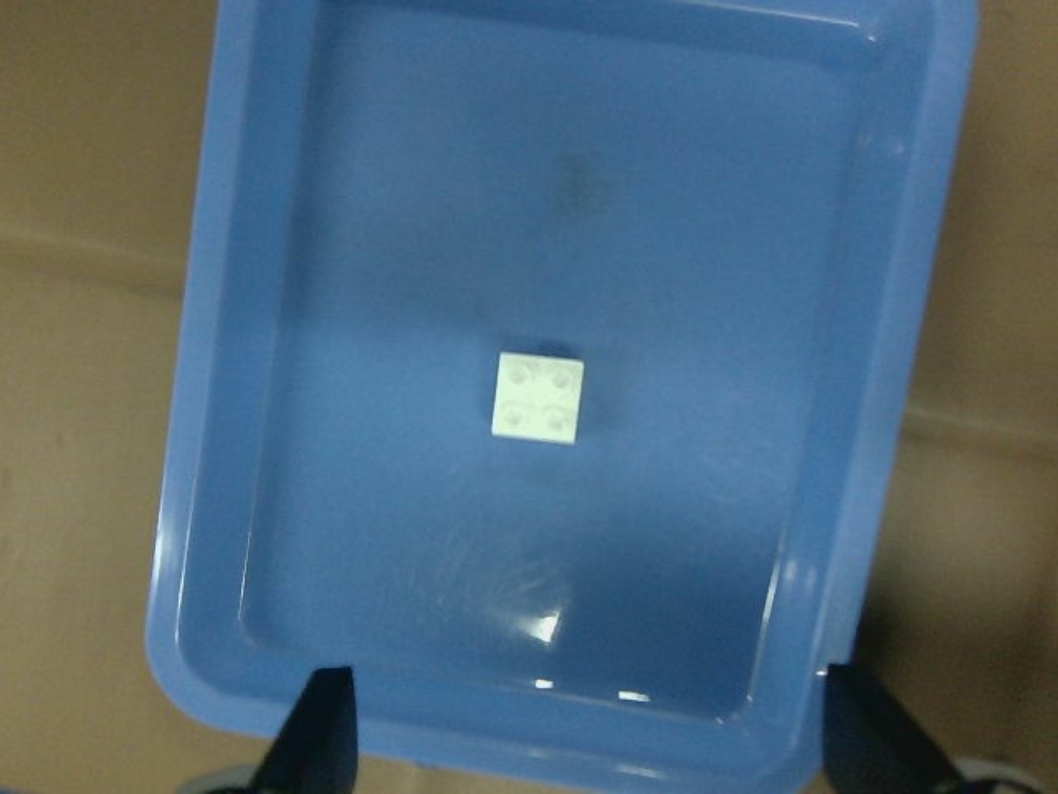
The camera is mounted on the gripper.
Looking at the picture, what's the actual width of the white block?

Edge to edge, the white block spans 0.034 metres.

